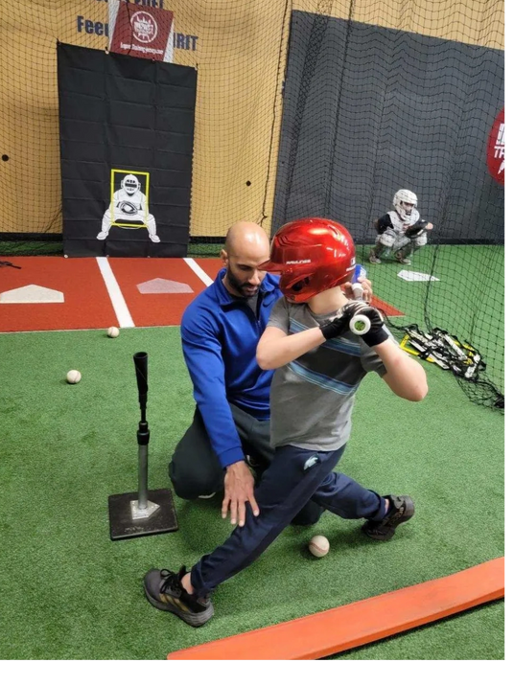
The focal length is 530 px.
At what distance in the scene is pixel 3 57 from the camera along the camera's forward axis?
6.78 m

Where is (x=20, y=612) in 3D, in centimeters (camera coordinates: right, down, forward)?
(-89, 102, 201)

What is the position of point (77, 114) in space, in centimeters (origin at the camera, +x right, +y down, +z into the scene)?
(-222, -282, 664)

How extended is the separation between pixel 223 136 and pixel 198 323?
6.56 meters

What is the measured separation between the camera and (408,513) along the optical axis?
8.32 ft

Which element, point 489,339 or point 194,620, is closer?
point 194,620

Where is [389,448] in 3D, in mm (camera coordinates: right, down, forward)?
(839, 672, 3324)

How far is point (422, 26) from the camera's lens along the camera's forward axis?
8.69 meters

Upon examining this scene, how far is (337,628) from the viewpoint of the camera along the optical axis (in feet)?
6.47

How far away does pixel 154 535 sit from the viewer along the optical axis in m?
2.48

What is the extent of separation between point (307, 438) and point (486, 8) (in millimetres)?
9843

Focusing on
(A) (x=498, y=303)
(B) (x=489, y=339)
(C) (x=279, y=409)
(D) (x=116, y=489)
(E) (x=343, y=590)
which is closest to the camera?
(C) (x=279, y=409)

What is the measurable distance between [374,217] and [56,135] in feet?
17.7

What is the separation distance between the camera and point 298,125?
843 centimetres

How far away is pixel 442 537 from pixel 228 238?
1792mm

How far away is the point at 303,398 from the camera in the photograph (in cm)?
179

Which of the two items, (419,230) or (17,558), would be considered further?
(419,230)

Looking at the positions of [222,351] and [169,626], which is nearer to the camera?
[169,626]

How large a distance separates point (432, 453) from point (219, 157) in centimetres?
627

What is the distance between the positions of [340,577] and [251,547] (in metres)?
0.67

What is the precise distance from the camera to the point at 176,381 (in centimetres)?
402

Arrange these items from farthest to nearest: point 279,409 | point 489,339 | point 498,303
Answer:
1. point 498,303
2. point 489,339
3. point 279,409

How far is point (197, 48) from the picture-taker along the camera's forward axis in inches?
298
